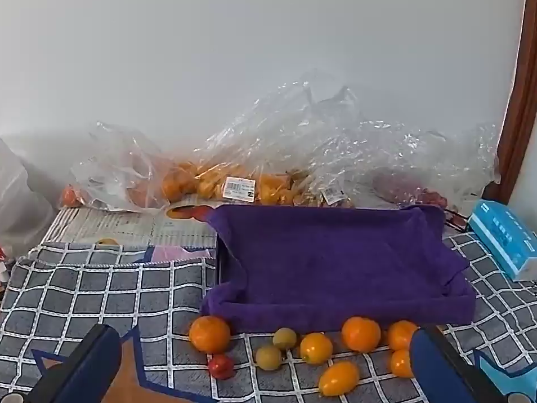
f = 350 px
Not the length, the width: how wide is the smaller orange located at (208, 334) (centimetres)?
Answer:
The smaller orange located at (208, 334): about 4 centimetres.
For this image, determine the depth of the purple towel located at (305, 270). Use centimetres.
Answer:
It's about 46 centimetres away.
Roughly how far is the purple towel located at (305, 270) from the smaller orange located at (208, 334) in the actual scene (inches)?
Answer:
approx 7 inches
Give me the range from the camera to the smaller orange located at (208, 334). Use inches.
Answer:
Roughly 13 inches from the viewpoint.
